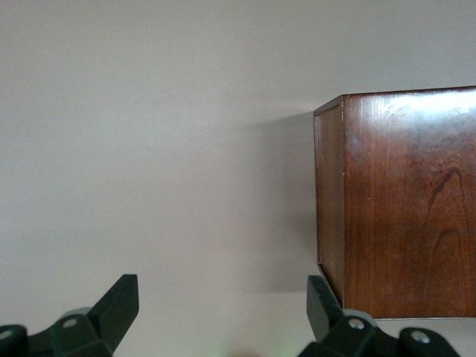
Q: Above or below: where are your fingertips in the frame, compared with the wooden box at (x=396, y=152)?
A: below
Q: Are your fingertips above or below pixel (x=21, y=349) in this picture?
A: above
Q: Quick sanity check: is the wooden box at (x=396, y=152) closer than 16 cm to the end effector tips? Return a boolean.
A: false
